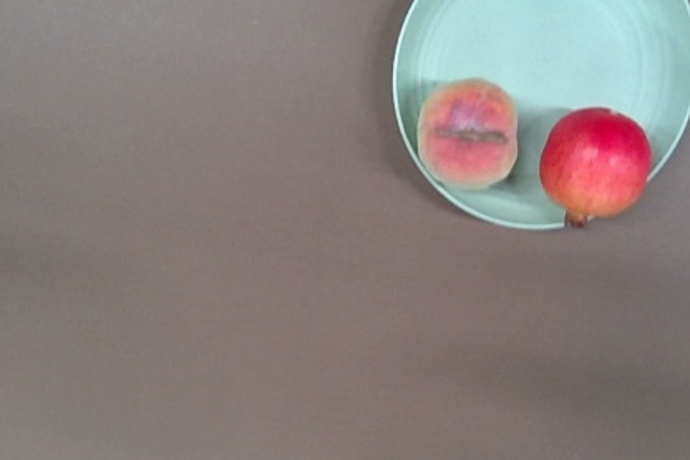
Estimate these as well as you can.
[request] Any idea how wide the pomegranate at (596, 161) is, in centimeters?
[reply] It's about 7.7 centimeters across.
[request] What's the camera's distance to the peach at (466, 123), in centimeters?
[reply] I'd say 45.0 centimeters.
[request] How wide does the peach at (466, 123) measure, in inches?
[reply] 2.8 inches wide.
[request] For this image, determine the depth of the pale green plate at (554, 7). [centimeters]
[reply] 48.2 centimeters.
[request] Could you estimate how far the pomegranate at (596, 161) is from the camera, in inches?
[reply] Its depth is about 17.6 inches.
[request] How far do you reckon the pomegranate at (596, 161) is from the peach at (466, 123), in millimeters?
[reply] About 94 millimeters, straight-line.
